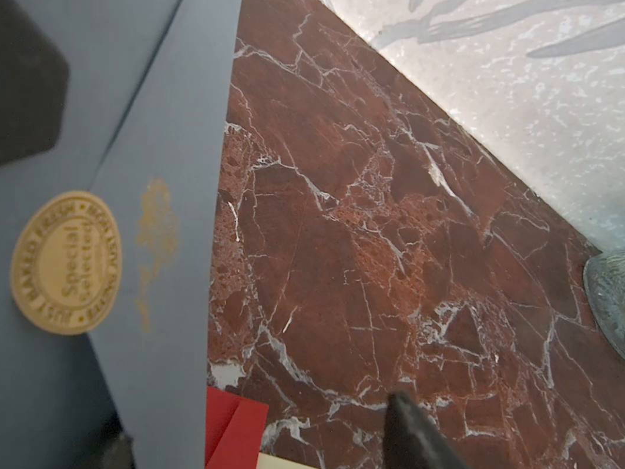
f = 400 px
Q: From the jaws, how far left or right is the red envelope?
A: It's 1.7 centimetres left.
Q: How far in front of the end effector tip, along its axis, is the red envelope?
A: The red envelope is 8.0 centimetres ahead.
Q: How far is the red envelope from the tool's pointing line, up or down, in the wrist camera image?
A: 12.0 centimetres down in the tool frame.
